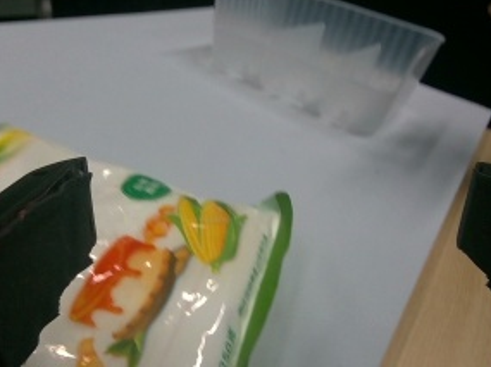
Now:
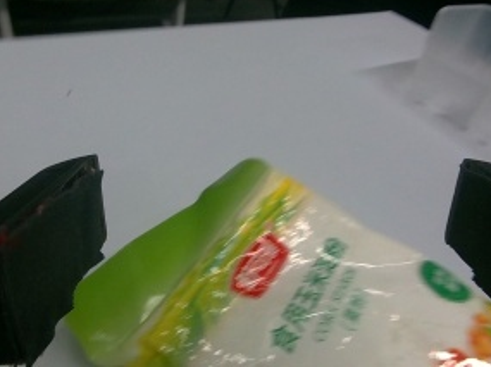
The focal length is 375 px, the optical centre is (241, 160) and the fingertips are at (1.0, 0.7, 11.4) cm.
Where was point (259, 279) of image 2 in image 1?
out of view
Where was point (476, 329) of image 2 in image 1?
[156, 218]
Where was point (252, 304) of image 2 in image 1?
out of view
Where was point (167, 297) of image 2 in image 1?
out of view
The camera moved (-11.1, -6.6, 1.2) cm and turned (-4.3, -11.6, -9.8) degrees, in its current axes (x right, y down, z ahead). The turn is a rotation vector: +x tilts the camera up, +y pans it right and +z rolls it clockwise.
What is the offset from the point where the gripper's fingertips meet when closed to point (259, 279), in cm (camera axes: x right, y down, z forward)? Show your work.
In image 1: out of view, so can't triangulate
Estimated depth ≈ 17.7 cm
Right of the camera = (x − centre x) × depth / focal length = (259 − 241) × 17.7 / 375 = 0.8 cm
Down from the camera = (y − centre y) × depth / focal length = (279 − 160) × 17.7 / 375 = 5.6 cm
Offset = (right, down, depth) − fingertips = (0.8, 5.6, 17.7) − (1.0, 0.7, 11.4) = (-0.2, 4.9, 6.3) cm
Between the fingers? no
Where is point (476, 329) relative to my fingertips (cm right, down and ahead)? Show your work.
In image 1: (156, 218)
Lens distortion: small
Without the rotation = (156, 218) rotated by (4.3, 11.6, 9.8) degrees = (227, 180)
Shift in x = 227 − 476 = -249 px
Pixels from centre = 227 − 241 = -14 px
Depth = (focal length × move right − pixels from centre × move ahead) / shift = (375 × (-11.1) − (-14) × 1.2) / (-249) = (-4162.5 − (-16.8)) / (-249) = -4145.7 / (-249) = 16.6 cm
Right of the camera ≈ 10.5 cm
Down from the camera ≈ 7.6 cm
Offset = (right, down, depth) − fingertips = (10.5, 7.6, 16.6) − (1.0, 0.7, 11.4) = (9.5, 6.9, 5.2) cm
Between the fingers? no
